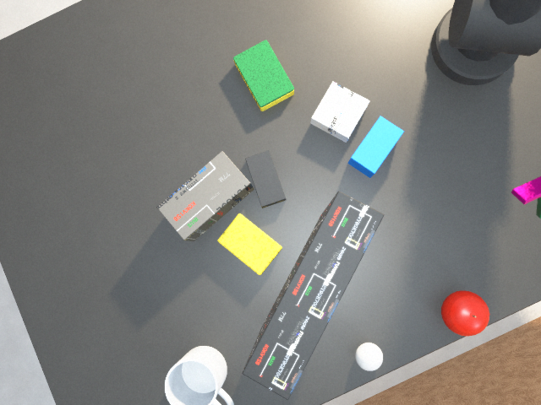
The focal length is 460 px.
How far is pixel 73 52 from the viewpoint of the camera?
0.83 meters

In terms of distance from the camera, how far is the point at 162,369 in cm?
76.4

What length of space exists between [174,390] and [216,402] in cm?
7.2

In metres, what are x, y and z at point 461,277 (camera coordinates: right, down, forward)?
(0.313, 0.123, 0.758)

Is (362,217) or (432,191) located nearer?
(362,217)

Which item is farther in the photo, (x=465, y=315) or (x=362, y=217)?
(x=465, y=315)

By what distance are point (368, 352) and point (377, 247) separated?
6.64 inches

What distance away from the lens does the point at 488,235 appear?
2.503ft

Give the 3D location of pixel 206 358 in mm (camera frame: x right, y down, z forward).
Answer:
(-97, 236, 694)

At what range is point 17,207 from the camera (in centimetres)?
80.8

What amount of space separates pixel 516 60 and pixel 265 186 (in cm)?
46.1

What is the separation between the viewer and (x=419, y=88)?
79.6 centimetres

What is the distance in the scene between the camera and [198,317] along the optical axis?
2.529 feet

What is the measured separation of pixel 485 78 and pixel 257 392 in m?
0.64

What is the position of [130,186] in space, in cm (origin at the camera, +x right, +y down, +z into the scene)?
(-24.6, -2.9, 80.2)

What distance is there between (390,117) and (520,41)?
0.711 feet

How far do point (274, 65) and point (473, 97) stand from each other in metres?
0.34

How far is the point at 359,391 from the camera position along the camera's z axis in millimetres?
1535

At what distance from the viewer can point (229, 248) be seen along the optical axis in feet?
2.47

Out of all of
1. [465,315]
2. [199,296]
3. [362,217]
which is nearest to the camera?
[362,217]

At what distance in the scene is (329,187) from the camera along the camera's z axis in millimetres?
785

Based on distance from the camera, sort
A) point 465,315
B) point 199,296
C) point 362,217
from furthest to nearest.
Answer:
point 199,296 → point 465,315 → point 362,217
